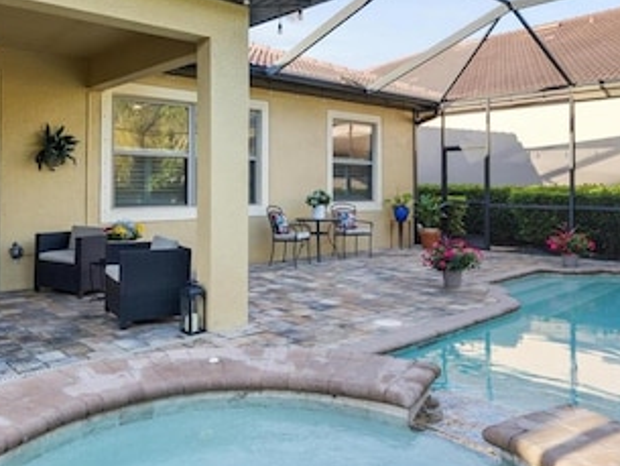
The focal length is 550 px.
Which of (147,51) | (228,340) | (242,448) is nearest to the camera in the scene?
(242,448)

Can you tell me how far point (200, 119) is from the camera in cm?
491

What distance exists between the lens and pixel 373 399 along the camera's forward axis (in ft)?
12.5

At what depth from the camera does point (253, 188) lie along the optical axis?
31.0 feet

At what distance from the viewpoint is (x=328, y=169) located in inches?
415

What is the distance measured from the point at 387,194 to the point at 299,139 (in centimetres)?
270

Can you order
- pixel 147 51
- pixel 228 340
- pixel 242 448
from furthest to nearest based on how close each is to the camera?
pixel 147 51, pixel 228 340, pixel 242 448

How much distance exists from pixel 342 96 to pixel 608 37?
24.4 ft

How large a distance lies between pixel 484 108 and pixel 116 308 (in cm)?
879

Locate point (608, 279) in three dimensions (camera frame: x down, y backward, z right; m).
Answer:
(0.70, -9.43, 4.67)

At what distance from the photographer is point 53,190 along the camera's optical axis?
6.85 meters

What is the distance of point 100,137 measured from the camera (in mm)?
7219

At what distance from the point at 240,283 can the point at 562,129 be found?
438 inches

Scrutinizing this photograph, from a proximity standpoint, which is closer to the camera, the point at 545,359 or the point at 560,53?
the point at 545,359

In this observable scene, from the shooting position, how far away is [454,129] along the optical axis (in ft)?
49.6

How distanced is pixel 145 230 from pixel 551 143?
1040 centimetres

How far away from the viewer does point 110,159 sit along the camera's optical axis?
24.1 ft

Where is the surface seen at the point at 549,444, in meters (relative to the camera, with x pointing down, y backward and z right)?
(1.11, -3.18, 1.25)

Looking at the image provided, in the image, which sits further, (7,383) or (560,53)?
(560,53)

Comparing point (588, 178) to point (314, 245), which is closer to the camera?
point (314, 245)

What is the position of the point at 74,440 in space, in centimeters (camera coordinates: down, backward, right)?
(122, -322, -141)

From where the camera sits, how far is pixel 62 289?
6.44 metres

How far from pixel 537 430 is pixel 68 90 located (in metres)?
6.43
